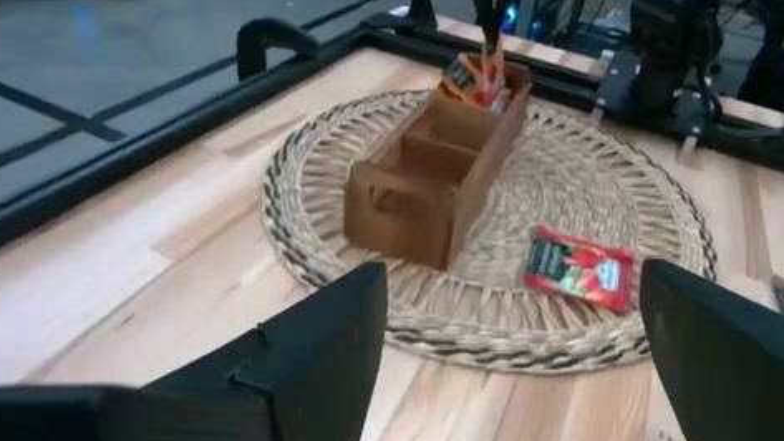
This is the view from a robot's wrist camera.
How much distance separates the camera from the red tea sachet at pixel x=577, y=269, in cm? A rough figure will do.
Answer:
39 centimeters
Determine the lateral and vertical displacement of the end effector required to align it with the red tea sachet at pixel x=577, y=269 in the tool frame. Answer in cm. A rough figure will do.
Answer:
7 centimeters to the right / 13 centimeters down
